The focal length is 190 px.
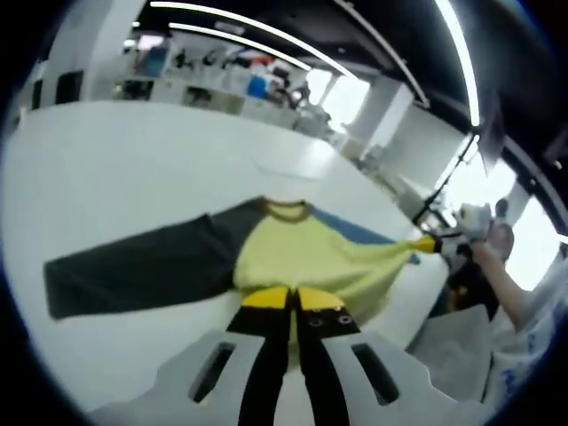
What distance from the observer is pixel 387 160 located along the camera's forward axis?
4.620 metres

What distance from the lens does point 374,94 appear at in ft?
12.742

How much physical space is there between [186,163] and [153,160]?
9.1 centimetres

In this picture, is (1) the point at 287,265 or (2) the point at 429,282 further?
(2) the point at 429,282

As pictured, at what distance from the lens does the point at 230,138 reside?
646 mm

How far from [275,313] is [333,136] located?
9.623 feet

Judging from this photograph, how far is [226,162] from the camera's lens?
49.6cm

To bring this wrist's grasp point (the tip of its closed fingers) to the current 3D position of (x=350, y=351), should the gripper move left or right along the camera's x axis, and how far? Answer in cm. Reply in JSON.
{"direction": "right", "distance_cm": 2.4}

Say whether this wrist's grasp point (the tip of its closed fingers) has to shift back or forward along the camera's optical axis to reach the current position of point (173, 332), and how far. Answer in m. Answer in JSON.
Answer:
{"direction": "forward", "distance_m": 0.025}

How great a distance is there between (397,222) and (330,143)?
6.971 feet

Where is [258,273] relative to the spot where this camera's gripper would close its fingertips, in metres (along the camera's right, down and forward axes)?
(-0.044, 0.043, 0.132)

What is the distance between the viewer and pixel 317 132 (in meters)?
2.342

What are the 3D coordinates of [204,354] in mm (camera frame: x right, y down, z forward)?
(-31, 52, 47)

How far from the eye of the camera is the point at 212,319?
0.188 meters

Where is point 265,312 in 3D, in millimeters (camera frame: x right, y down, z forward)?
(-13, 52, 83)

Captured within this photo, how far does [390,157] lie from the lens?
459.5 cm

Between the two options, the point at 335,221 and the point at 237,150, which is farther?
the point at 237,150

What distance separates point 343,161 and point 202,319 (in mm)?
1087

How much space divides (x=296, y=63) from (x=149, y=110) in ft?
20.411

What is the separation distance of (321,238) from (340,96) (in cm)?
572.5

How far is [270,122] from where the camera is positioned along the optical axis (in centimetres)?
236.0

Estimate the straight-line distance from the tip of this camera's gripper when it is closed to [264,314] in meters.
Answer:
0.045

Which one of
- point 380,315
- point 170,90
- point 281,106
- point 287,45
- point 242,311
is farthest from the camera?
point 287,45

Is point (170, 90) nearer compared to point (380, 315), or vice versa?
point (380, 315)

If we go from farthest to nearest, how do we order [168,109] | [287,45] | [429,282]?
[287,45], [168,109], [429,282]

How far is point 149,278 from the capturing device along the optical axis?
18.0 cm

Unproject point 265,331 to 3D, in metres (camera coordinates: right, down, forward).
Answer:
(-0.011, 0.052, 0.068)
